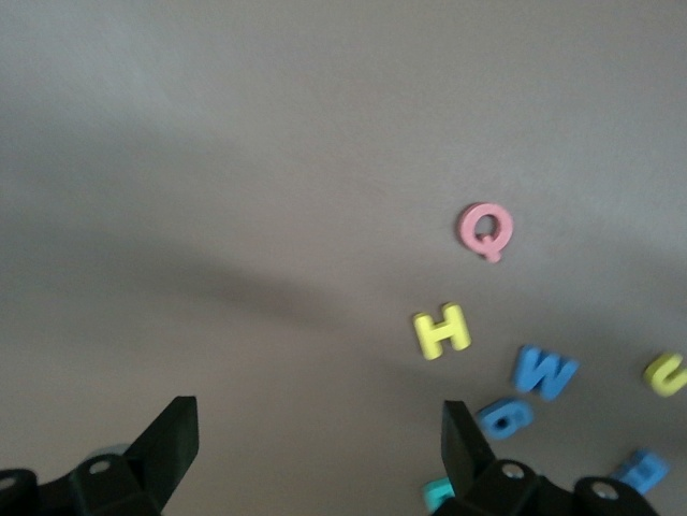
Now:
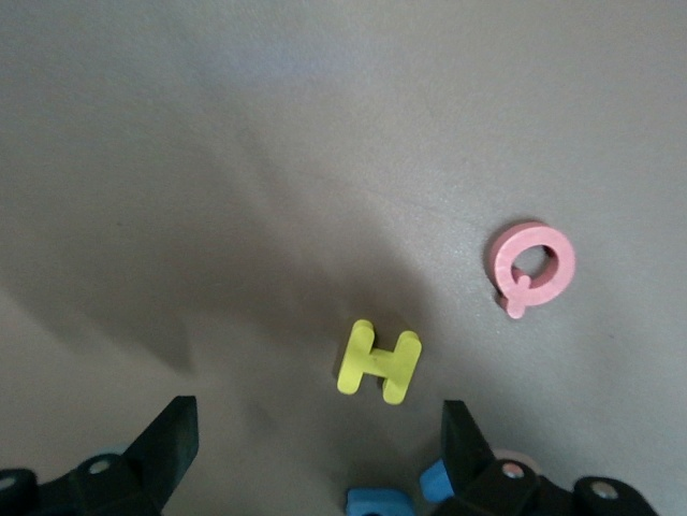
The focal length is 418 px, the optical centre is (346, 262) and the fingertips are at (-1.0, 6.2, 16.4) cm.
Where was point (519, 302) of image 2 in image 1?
[492, 252]
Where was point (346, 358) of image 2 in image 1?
[421, 339]
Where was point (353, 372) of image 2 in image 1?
[431, 344]
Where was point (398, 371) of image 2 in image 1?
[456, 328]
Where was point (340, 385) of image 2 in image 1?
[428, 356]
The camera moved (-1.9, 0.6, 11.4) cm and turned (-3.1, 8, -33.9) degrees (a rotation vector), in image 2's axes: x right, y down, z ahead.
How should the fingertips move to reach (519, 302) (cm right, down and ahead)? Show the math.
Same point in image 1: (492, 252)
Lens distortion: small
With the camera's turn undone = (492, 252) rotated by (3.1, -8, 33.9) degrees = (420, 295)
Shift in x = 420 − 519 = -99 px
Pixels from centre = 420 − 346 = 74 px
Depth = (focal length × move right − pixels from centre × move ahead) / shift = (418 × (-1.9) − 74 × 11.4) / (-99) = (-794.2 − 843.6) / (-99) = -1637.8 / (-99) = 16.5 cm
Right of the camera = (x − centre x) × depth / focal length = (519 − 346) × 16.5 / 418 = 6.8 cm
Down from the camera = (y − centre y) × depth / focal length = (302 − 262) × 16.5 / 418 = 1.6 cm
From the fingertips = (right, down, depth) − fingertips = (6.8, 1.6, 16.5) − (-1.0, 6.2, 16.4) = (7.8, -4.6, 0.1) cm
Between the fingers? no
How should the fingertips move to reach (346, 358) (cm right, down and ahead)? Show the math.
Same point in image 1: (421, 339)
Lens distortion: small
With the camera's turn undone = (421, 339) rotated by (3.1, -8, 33.9) degrees = (317, 328)
Shift in y = 328 − 358 = -30 px
Pixels from centre = 328 − 262 = 66 px
Depth = (focal length × move down − pixels from centre × move ahead) / shift = (418 × 0.6 − 66 × 11.4) / (-30) = (250.8 − 752.4) / (-30) = -501.6 / (-30) = 16.7 cm
Right of the camera = (x − centre x) × depth / focal length = (346 − 346) × 16.7 / 418 = 0.0 cm
Down from the camera = (y − centre y) × depth / focal length = (358 − 262) × 16.7 / 418 = 3.8 cm
From the fingertips = (right, down, depth) − fingertips = (0.0, 3.8, 16.7) − (-1.0, 6.2, 16.4) = (1.0, -2.4, 0.3) cm
Between the fingers? no
